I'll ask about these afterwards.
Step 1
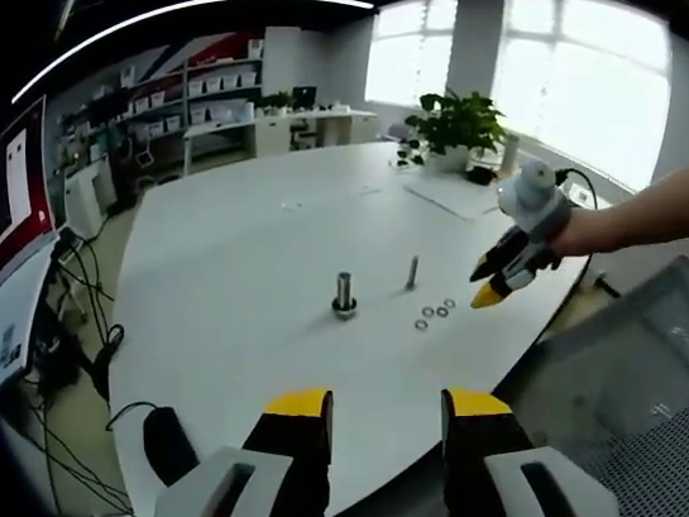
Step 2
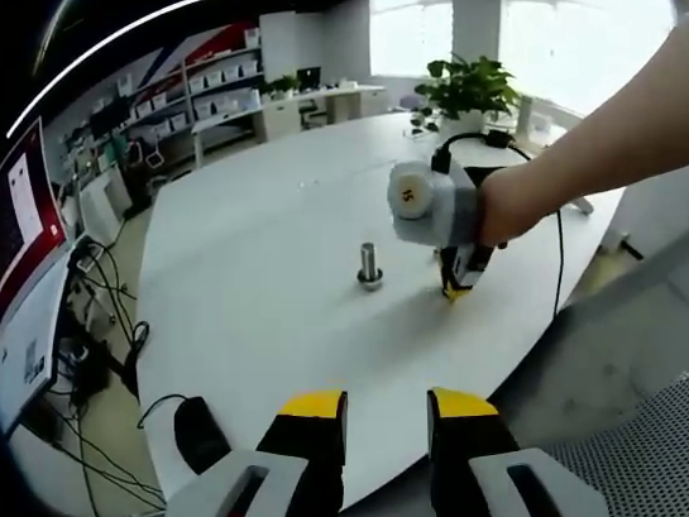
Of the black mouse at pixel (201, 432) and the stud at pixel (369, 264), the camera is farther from the stud.
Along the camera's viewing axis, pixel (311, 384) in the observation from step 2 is 11.0 inches out.
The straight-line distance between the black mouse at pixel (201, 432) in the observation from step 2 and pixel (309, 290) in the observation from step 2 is 9.9 inches.
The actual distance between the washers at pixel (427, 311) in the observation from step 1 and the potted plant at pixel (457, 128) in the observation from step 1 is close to 32.8 inches.
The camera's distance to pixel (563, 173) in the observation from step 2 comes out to 5.6 inches.
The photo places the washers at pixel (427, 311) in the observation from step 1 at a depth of 15.1 inches.
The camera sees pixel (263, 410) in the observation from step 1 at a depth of 10.2 inches.
